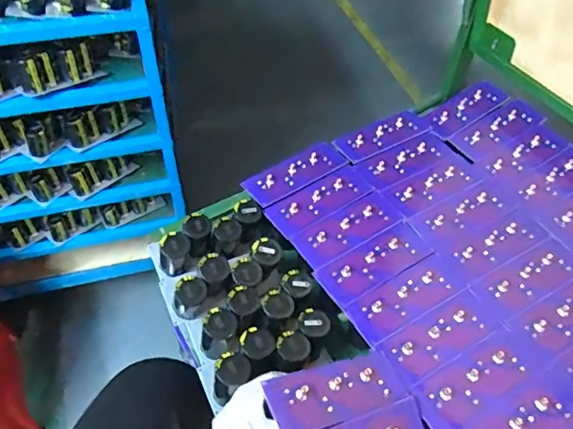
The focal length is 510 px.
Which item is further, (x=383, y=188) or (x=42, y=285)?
(x=42, y=285)

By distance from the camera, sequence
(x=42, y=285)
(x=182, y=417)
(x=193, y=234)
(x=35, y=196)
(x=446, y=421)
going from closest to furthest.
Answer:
(x=446, y=421) → (x=182, y=417) → (x=193, y=234) → (x=35, y=196) → (x=42, y=285)

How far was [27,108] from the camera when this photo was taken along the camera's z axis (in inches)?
32.14

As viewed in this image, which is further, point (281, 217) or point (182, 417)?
point (281, 217)

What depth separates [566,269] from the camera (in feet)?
1.897

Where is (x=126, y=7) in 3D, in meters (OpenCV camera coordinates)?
(-0.248, -0.320, 0.786)

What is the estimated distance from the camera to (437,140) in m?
0.712

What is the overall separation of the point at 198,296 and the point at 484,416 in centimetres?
30.2

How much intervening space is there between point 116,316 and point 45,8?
717mm

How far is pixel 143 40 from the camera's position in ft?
2.564

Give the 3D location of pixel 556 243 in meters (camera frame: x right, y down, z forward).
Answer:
(0.320, 0.035, 0.600)

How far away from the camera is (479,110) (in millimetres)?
750

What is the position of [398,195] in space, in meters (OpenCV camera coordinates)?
(0.143, -0.025, 0.646)

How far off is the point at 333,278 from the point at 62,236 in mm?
729

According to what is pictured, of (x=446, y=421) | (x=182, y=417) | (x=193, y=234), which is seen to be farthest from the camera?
(x=193, y=234)

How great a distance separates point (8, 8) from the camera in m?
0.764

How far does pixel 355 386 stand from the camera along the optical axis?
0.468m

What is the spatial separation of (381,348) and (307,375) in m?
0.096

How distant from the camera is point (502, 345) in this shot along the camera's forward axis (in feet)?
1.697

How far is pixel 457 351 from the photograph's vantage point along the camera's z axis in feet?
1.680

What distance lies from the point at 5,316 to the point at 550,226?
1129 mm

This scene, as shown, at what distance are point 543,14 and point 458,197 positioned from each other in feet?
0.810

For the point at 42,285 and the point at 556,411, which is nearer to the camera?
the point at 556,411
